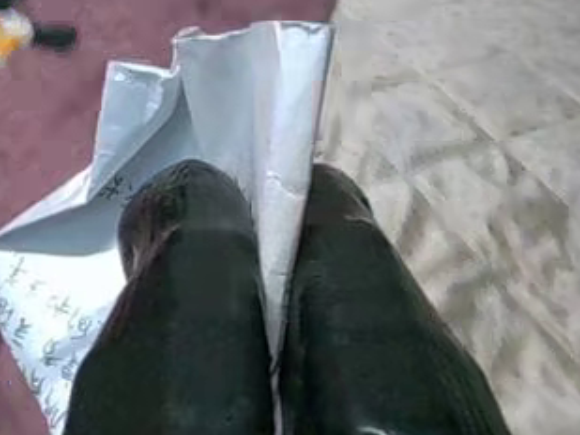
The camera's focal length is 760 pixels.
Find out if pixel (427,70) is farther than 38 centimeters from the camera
yes

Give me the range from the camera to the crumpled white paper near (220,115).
10.2 centimeters

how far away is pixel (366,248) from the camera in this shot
7.4 centimeters

